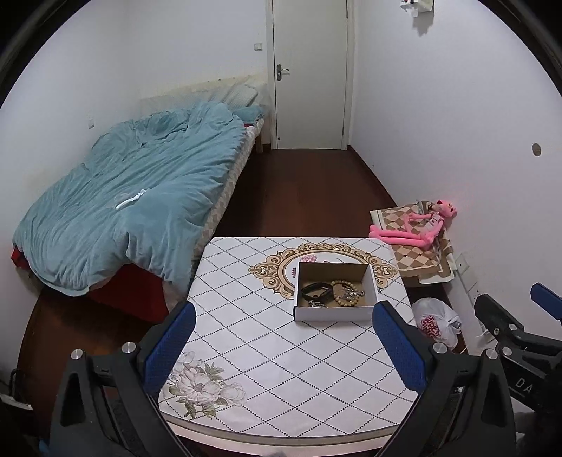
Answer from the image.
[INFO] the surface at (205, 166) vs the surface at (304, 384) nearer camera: The surface at (304, 384).
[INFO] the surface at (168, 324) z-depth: 8.6 cm.
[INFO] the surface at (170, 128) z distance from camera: 152.0 cm.
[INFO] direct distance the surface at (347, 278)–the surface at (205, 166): 66.9 cm.
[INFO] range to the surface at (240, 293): 51.7 cm.
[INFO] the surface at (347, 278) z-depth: 52.4 cm.
